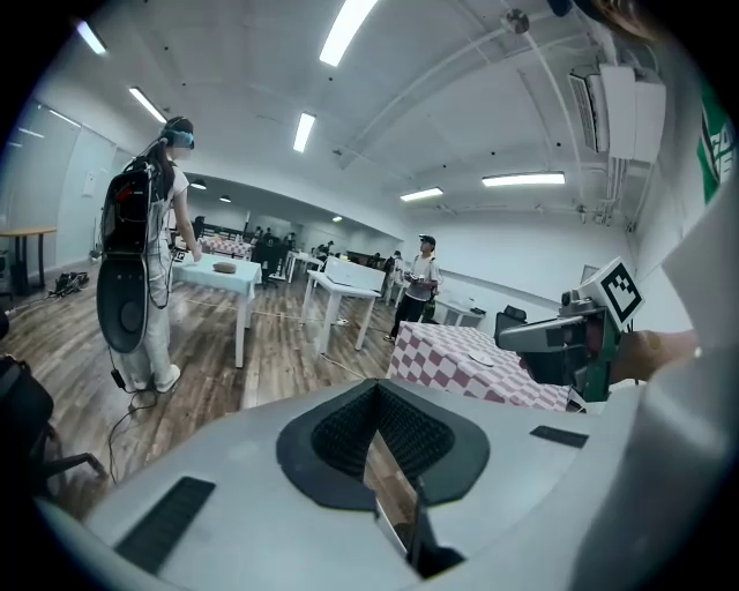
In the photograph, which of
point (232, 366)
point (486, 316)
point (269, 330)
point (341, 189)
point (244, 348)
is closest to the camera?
point (232, 366)

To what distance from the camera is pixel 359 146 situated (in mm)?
2882

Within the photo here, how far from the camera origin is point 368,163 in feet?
11.722

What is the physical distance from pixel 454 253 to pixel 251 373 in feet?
14.985

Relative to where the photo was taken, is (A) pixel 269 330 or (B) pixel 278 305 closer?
(A) pixel 269 330

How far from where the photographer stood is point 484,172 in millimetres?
2505

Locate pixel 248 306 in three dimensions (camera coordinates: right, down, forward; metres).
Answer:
(-1.384, 0.114, 1.703)

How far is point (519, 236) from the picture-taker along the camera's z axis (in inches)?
112.89

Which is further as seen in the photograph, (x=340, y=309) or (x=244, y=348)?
(x=340, y=309)

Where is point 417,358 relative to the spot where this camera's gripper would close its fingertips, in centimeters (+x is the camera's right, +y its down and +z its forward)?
(24.5, 31.0, 86.6)

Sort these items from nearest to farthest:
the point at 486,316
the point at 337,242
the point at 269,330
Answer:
the point at 269,330 < the point at 486,316 < the point at 337,242

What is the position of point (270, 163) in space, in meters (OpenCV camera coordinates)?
(-2.326, -3.002, 3.058)

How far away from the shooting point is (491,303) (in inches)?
129.62

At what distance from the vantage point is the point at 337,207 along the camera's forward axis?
424.1cm

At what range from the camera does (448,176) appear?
10.121ft

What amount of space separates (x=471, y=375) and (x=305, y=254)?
452.0cm

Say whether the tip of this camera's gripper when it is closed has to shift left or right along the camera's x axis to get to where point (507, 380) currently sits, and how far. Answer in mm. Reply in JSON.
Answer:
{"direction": "right", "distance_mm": 622}

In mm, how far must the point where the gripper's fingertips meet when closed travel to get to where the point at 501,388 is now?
775

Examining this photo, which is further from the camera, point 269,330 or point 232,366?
point 269,330

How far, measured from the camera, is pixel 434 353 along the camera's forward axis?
880mm

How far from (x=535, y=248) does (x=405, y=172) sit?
3.194 m

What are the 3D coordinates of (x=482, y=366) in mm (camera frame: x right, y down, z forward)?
(538, 351, 761)

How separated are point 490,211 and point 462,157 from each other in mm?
1578

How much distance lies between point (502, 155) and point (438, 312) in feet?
12.060

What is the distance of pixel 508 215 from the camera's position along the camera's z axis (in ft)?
10.009

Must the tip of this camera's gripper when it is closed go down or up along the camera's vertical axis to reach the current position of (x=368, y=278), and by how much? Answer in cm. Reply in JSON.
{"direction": "up", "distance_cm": 25.3}

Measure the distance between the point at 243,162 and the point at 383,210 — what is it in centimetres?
384.3
